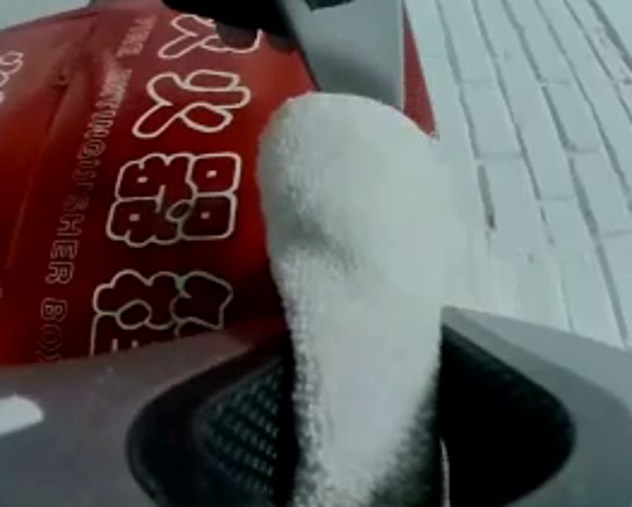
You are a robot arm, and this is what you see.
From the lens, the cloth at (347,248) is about 87 mm away.
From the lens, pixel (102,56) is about 223 mm away.
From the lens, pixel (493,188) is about 390 mm away.
